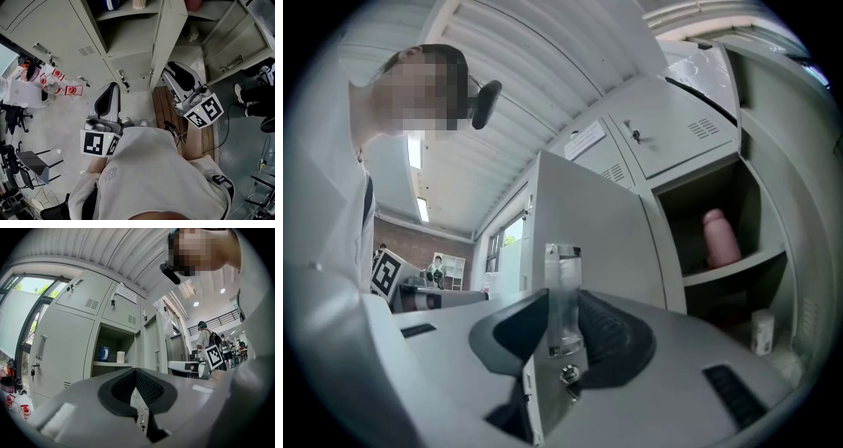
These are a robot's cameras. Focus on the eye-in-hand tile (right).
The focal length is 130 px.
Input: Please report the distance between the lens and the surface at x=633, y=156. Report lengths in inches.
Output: About 13.1 in
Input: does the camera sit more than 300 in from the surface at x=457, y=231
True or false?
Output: False
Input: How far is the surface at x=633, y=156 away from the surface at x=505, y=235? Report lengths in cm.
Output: About 322.4 cm
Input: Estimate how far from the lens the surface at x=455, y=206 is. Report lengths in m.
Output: About 2.660 m
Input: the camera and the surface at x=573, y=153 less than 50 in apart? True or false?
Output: True
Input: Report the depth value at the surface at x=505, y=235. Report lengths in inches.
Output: About 120.5 in
